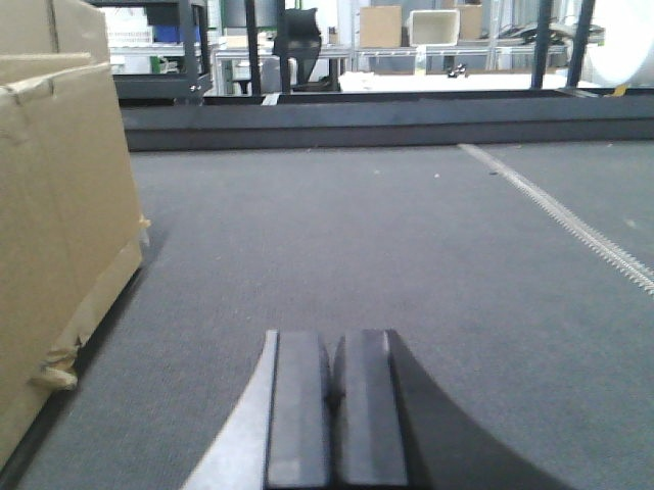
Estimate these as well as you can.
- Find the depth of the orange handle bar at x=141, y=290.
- I don't see the orange handle bar anywhere in the frame.
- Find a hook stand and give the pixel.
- No hook stand in view, so I can't say.
- Find a dark rail and give the pixel.
- x=388, y=112
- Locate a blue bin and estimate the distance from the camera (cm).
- I can't see the blue bin here.
